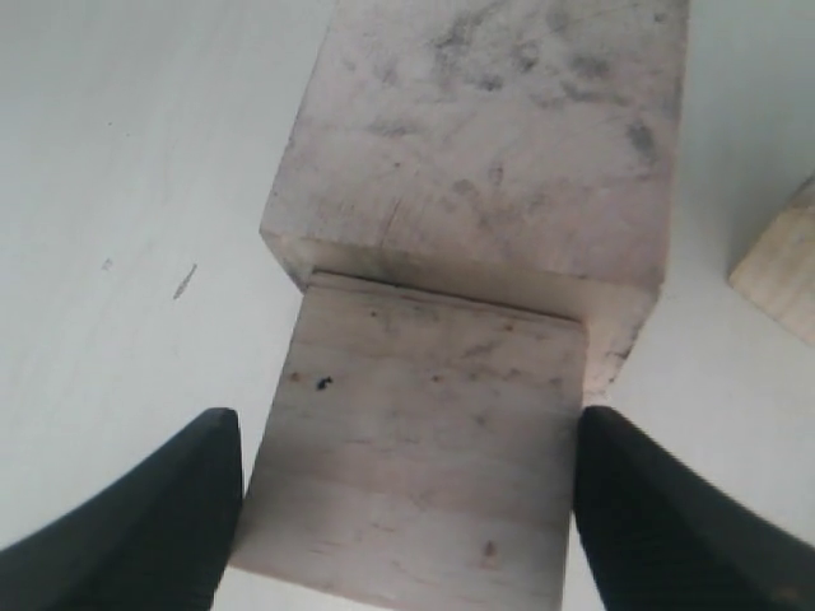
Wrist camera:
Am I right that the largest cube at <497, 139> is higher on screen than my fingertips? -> yes
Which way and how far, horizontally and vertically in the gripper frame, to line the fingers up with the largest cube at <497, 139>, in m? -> right: 0.016 metres and up: 0.057 metres
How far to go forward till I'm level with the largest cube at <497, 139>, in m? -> about 0.019 metres
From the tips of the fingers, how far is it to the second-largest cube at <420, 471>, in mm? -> about 8 millimetres
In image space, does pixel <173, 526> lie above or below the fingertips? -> below
